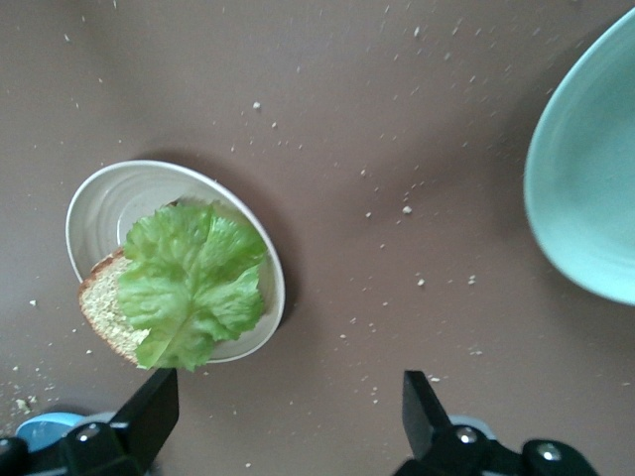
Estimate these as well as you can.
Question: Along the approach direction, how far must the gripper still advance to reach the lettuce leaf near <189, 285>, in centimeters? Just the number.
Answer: 13.4

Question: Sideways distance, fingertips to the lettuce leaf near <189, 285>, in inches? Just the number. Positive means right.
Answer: -3.5

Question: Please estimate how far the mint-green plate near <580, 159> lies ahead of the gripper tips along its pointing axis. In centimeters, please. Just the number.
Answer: 8.1

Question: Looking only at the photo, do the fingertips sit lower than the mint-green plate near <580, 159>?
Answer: yes

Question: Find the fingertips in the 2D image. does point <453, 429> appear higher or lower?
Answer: lower

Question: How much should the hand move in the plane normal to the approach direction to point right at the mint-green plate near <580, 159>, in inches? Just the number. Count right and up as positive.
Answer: (6.8, 4.0)

